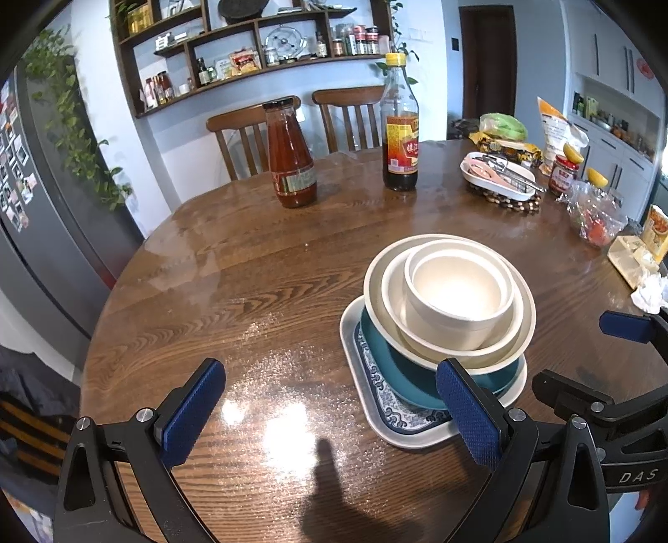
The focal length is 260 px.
From where this photo was taken, how far away is point 176,360? (in inches)
Answer: Looks like 9.6 inches.
What depth would a depth sensor at the camera report for point 286,265? (in inches)
Answer: Looks like 12.8 inches.
camera to point 452,96 distance pls
(in inches)
Answer: Its depth is about 94.1 inches.
